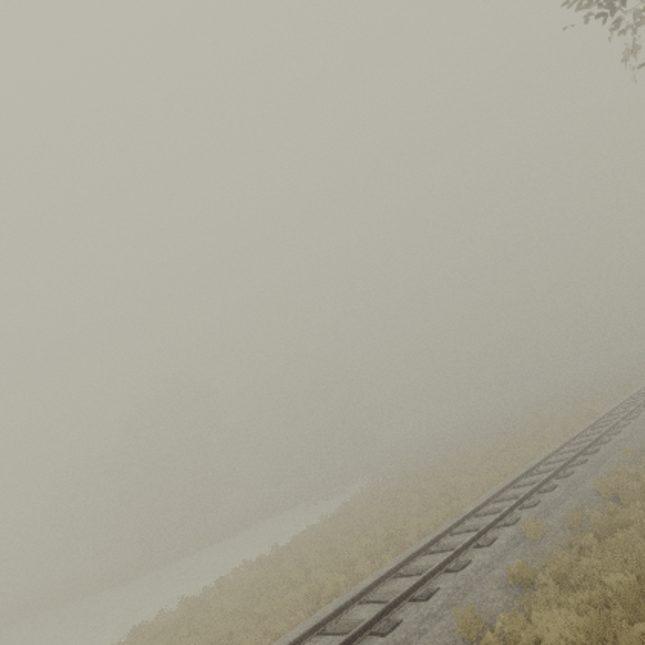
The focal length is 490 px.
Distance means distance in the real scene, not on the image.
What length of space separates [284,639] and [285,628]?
1.18 meters

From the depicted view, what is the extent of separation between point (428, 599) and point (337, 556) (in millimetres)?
10312

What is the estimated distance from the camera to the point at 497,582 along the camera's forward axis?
9.58 meters

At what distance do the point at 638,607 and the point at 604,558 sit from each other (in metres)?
2.09

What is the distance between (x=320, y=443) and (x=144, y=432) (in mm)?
27406

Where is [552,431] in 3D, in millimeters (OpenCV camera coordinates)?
(13245, 6221, 27779)

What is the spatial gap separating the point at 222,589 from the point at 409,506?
325 inches

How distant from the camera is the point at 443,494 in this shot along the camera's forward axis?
804 inches

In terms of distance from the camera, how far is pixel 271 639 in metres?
12.5

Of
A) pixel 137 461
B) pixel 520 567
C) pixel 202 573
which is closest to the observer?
pixel 520 567

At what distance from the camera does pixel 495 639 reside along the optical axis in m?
7.61

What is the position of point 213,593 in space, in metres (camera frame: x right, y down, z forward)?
(-4.12, 10.41, 19.73)

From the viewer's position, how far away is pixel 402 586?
1116 cm

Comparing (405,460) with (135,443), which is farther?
(135,443)

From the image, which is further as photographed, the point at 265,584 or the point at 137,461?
the point at 137,461

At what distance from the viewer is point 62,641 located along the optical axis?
97.0ft

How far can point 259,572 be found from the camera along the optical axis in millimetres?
21126

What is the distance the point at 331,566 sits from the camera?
673 inches

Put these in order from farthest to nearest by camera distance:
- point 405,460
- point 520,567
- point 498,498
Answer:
point 405,460, point 498,498, point 520,567

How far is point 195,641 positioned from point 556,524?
412 inches

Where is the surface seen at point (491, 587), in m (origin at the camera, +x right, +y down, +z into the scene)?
(3.25, 5.06, 9.48)

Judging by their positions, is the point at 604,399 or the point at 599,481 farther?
the point at 604,399
